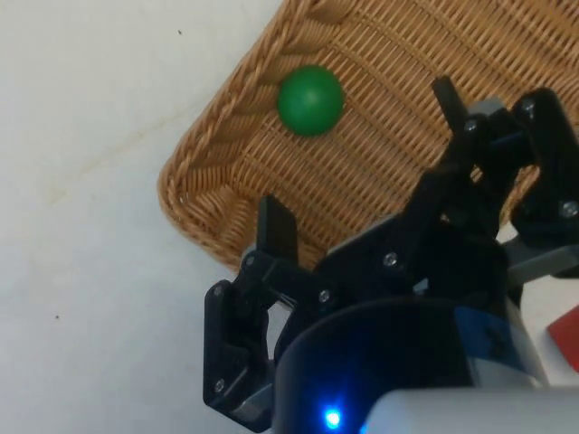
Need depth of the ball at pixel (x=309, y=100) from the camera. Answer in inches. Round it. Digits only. 14
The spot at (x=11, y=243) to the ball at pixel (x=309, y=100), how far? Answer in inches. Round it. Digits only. 11
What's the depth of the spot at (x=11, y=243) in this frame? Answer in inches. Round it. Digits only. 18
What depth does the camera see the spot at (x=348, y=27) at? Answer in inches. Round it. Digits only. 14
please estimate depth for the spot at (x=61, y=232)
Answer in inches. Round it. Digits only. 18
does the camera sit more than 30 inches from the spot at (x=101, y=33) No
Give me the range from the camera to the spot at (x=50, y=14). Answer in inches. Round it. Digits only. 15
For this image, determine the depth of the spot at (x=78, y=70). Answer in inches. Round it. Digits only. 16
